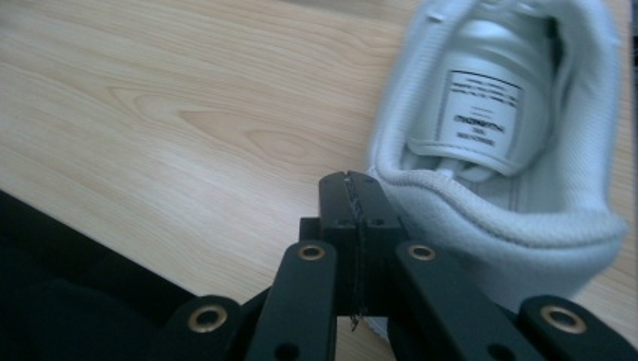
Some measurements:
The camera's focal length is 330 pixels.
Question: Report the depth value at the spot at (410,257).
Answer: 7.0 cm

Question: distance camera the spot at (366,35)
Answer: 27.8 cm

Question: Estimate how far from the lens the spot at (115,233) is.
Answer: 19.2 cm

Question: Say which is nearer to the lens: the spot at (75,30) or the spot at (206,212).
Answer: The spot at (206,212)

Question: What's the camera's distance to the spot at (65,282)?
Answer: 18.1 cm

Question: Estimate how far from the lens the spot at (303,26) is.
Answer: 28.9 cm

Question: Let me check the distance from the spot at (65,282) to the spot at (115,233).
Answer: 3.5 cm

